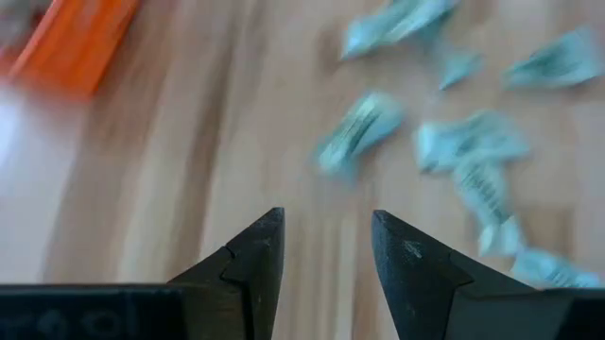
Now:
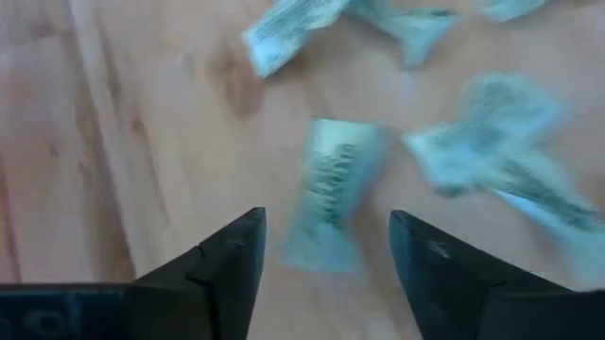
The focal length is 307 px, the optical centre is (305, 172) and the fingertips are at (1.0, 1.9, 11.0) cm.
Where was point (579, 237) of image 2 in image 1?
[495, 227]
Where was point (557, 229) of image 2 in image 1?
[483, 219]
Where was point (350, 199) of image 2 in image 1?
[362, 149]
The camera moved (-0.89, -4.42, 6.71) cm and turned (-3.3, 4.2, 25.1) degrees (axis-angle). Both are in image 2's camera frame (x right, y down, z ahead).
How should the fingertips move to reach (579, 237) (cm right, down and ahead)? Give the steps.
In image 1: (495, 227)
Lens distortion: small
Corrected for the turn = (495, 227) rotated by (3.3, -4.2, -25.1) degrees = (467, 130)
Disparity in x = 467 − 579 = -112 px
Pixels from centre = 467 − 305 = 162 px
Depth = (focal length × move right − pixels from centre × move ahead) ÷ disparity = (307 × (-0.89) − 162 × 6.71) ÷ (-112) = (-273.23 − 1087.02) ÷ (-112) = -1360.25 ÷ (-112) = 12.1 cm
Right of the camera ≈ 11.0 cm
Down from the camera ≈ 2.6 cm
From the fingertips = (right, down, depth) − fingertips = (11.0, 2.6, 12.1) − (1.0, 1.9, 11.0) = (10.0, 0.7, 1.1) cm
Between the fingers? no
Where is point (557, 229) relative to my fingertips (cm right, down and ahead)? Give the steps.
In image 1: (483, 219)
Lens distortion: small
Corrected for the turn = (483, 219) rotated by (3.3, -4.2, -25.1) degrees = (454, 128)
Disparity in x = 454 − 557 = -103 px
Pixels from centre = 454 − 305 = 149 px
Depth = (focal length × move right − pixels from centre × move ahead) ÷ disparity = (307 × (-0.89) − 149 × 6.71) ÷ (-103) = (-273.23 − 999.79) ÷ (-103) = -1273.02 ÷ (-103) = 12.4 cm
Right of the camera ≈ 10.4 cm
Down from the camera ≈ 2.3 cm
From the fingertips = (right, down, depth) − fingertips = (10.4, 2.3, 12.4) − (1.0, 1.9, 11.0) = (9.4, 0.4, 1.4) cm
Between the fingers? no
